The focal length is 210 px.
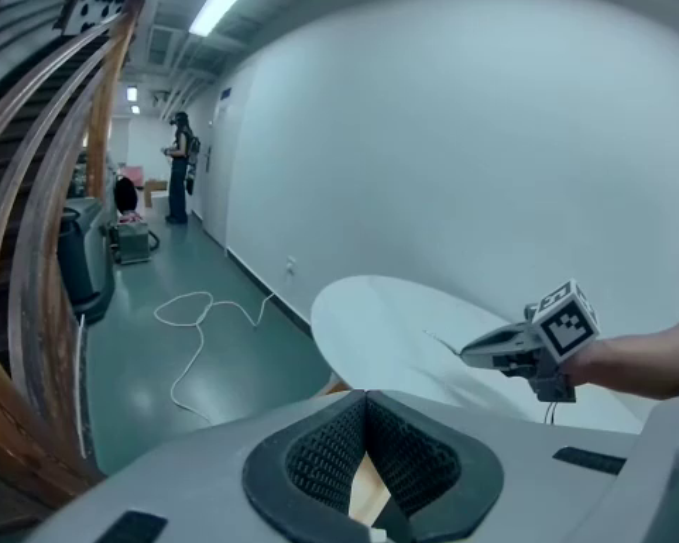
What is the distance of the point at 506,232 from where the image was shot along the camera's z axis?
60.5 cm

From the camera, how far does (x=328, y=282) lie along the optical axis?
1232 mm

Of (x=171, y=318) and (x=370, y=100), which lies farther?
(x=171, y=318)

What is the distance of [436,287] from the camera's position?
2.627 ft

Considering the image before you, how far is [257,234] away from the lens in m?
1.731

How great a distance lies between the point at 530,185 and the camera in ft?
1.729

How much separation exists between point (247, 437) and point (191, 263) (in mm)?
2368

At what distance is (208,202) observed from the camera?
2587mm

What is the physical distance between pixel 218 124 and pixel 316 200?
2.234 m

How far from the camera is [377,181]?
0.927 meters

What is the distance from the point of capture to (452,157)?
69.2cm

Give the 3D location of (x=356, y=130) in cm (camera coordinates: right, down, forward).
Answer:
(7.2, -70.3, 96.2)

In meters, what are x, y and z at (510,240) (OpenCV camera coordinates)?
(0.579, -0.116, 0.599)

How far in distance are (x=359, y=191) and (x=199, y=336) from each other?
1259 mm

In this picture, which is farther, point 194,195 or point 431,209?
point 194,195

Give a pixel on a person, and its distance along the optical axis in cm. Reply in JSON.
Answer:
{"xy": [181, 167], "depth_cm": 252.4}

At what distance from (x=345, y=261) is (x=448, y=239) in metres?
0.538

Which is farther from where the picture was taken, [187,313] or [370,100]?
[187,313]
